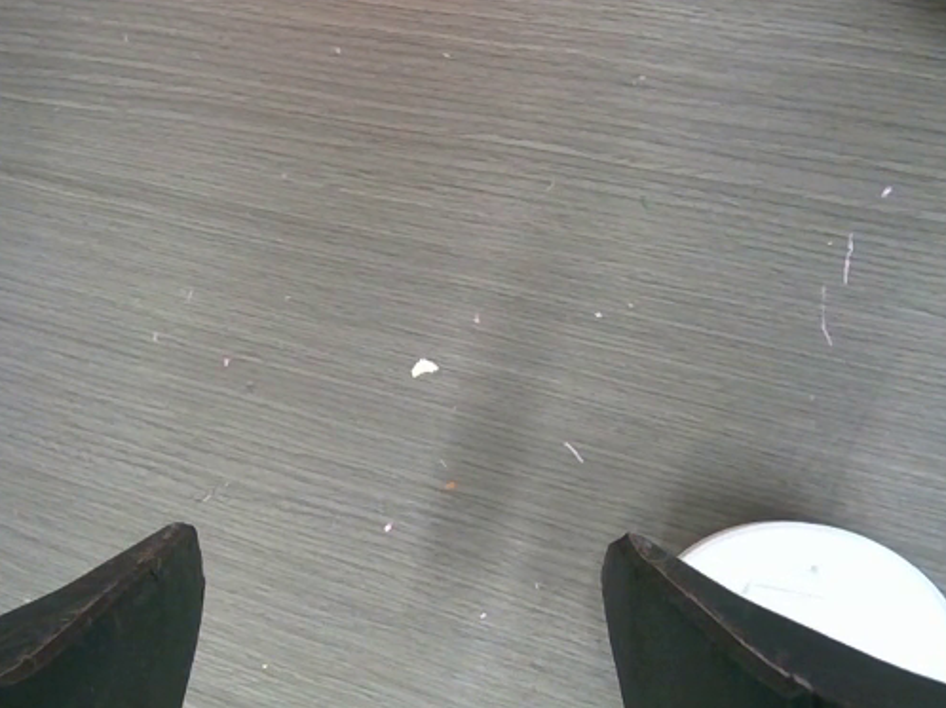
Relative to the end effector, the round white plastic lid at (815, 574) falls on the right.
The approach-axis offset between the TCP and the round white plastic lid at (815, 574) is 4.2 centimetres.
